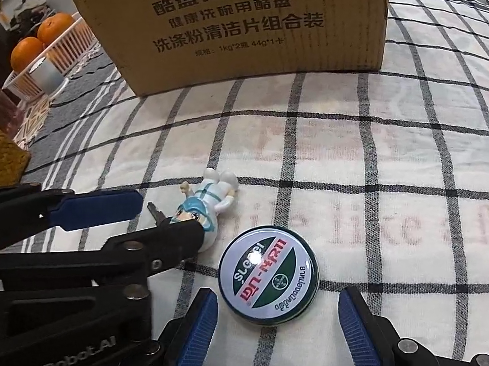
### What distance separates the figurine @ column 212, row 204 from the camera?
Its depth is about 15.0 centimeters.

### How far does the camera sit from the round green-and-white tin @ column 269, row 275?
Maybe 12.7 centimeters.

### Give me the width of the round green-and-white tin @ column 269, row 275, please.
My estimate is 4.8 centimeters.

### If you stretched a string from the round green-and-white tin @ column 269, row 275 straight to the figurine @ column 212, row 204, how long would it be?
Around 5.2 centimeters.

